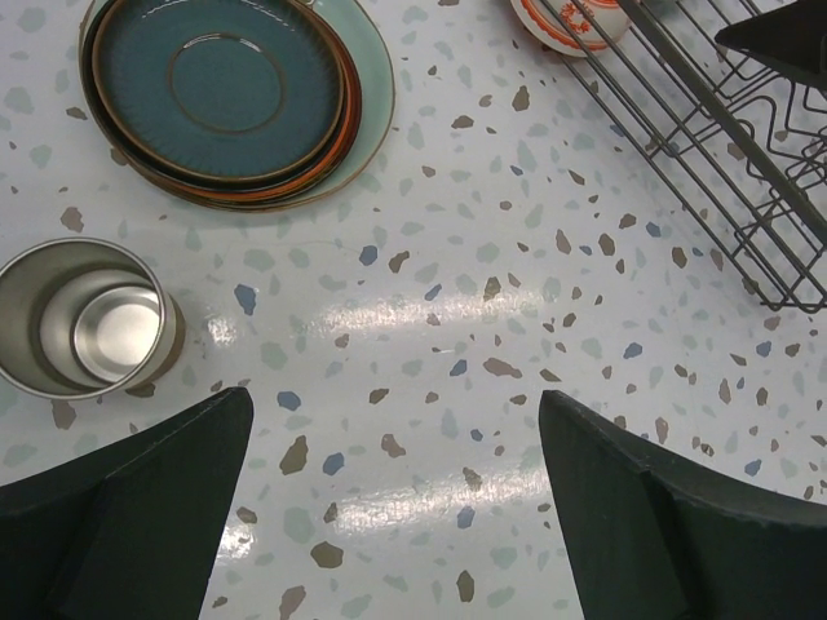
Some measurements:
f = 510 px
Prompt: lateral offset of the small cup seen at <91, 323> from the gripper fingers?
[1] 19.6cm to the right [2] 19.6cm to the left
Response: [2] 19.6cm to the left

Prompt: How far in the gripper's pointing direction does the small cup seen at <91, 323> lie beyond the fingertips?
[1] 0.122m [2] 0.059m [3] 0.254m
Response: [1] 0.122m

